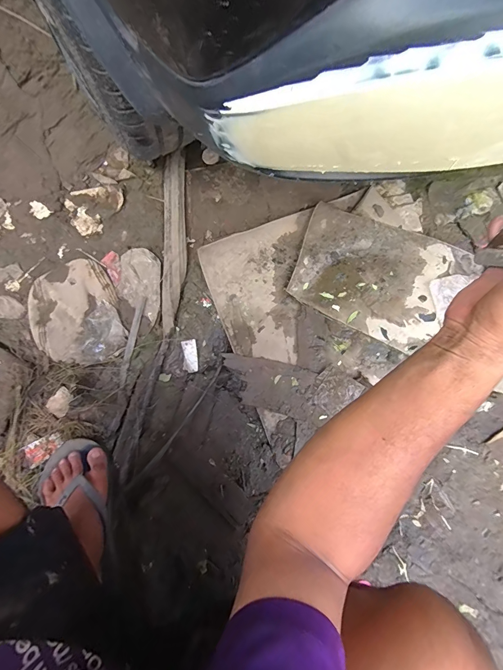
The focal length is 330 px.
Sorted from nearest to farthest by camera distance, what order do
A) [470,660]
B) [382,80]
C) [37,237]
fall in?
1. [382,80]
2. [470,660]
3. [37,237]

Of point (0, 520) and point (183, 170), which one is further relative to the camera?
point (183, 170)

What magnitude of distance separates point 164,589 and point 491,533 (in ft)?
1.956

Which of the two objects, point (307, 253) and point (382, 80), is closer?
point (382, 80)

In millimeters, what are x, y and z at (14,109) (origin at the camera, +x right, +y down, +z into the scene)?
(-529, -504, 735)

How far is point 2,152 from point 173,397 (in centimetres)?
66.3

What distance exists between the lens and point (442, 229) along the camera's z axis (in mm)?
709

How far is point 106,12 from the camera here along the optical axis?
25.7 centimetres

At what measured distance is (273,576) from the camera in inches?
10.20

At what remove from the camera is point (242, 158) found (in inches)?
11.97

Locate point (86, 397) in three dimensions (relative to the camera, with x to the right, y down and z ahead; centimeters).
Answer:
(-32.2, 12.2, 64.2)

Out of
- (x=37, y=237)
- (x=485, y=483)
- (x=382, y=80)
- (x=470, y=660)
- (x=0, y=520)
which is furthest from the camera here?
(x=37, y=237)

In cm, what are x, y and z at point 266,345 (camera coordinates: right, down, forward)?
(3.2, 2.1, 69.3)

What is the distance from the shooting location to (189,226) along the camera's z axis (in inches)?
28.45

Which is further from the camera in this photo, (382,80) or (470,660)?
(470,660)

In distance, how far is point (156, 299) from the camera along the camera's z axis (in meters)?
0.685

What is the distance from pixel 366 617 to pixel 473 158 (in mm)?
377

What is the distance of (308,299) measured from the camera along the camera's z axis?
70.8 centimetres

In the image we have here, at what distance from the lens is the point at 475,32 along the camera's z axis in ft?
0.506

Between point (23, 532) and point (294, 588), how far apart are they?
0.290m

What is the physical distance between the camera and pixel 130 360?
26.50 inches

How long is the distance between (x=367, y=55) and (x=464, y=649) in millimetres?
403

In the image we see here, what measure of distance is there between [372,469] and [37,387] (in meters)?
0.631
